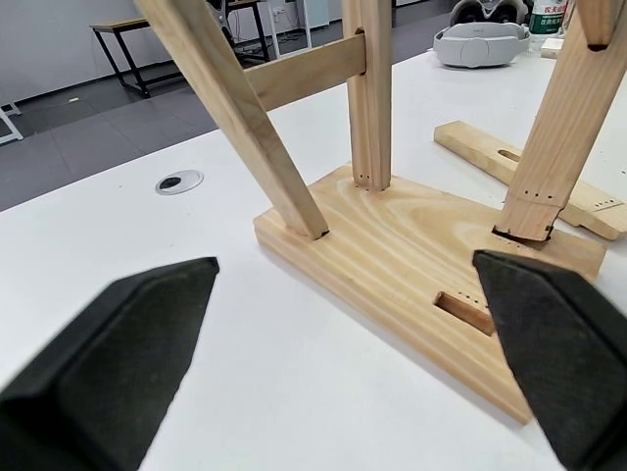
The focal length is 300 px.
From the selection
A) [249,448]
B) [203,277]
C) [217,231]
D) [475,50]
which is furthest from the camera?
[475,50]

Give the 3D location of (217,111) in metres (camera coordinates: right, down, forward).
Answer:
(-0.067, -0.082, 0.175)

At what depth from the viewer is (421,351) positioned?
7.48 inches

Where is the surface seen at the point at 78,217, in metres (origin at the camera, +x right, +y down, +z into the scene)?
(-0.287, -0.037, 0.336)

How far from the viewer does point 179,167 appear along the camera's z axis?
411mm

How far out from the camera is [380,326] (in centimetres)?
20.8

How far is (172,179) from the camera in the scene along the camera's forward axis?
38.7cm

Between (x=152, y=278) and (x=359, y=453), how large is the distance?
0.14 metres

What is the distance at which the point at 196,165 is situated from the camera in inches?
16.15

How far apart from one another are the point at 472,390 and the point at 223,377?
153 mm

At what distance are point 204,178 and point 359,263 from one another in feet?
0.88

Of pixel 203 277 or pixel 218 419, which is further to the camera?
pixel 218 419

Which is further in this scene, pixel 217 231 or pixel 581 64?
pixel 217 231

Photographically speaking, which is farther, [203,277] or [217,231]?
[217,231]

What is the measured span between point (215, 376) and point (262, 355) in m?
0.03

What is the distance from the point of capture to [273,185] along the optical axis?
0.21 meters

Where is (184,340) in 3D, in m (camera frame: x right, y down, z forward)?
(-0.039, 0.024, 0.078)

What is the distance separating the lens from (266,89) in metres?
0.19

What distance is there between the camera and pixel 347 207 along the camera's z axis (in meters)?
0.27

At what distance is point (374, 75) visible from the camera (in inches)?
9.06

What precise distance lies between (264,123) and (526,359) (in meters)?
0.17

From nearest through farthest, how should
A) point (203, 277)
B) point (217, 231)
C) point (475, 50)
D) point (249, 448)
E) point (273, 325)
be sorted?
point (203, 277), point (249, 448), point (273, 325), point (217, 231), point (475, 50)

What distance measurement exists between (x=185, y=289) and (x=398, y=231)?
0.628 feet
